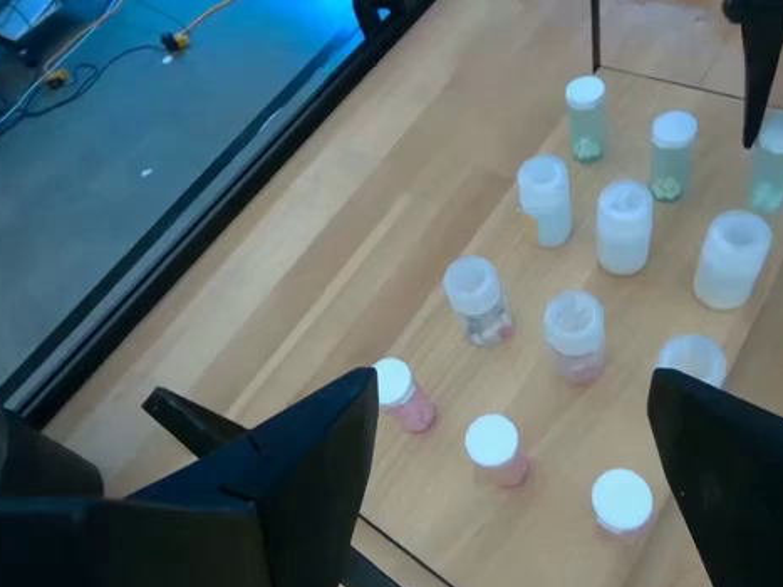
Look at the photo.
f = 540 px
Operator: Of the two, the white cap near (622, 502) and the pink bottle near (408, 405), which is closest to the camera?
(a) the white cap
(b) the pink bottle
Robot: (a) the white cap
Operator: gripper aperture needed for the white cap near (622, 502)?
(a) 2 inches
(b) 4 inches
(c) 1 inch
Robot: (c) 1 inch
